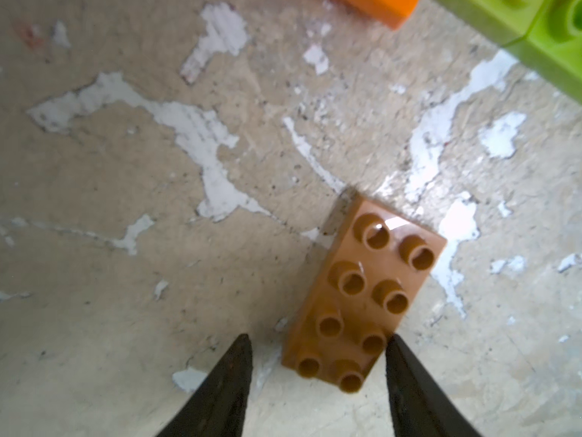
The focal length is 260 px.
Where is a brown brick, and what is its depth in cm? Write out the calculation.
Pixel: (362, 292)
Opposite edges: (319, 379), (402, 216)
Apparent span = sqrt((402 - 319)**2 + (379 - 216)**2) = 183 px
Real span ~ 6.3 cm
Depth = focal length * real span / apparent span = 260 * 6.3 / 183 = 9.0 cm
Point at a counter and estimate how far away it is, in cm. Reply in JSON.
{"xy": [78, 335], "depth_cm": 9.4}
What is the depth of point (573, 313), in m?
0.104
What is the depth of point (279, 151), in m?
0.082
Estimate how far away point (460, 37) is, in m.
0.077
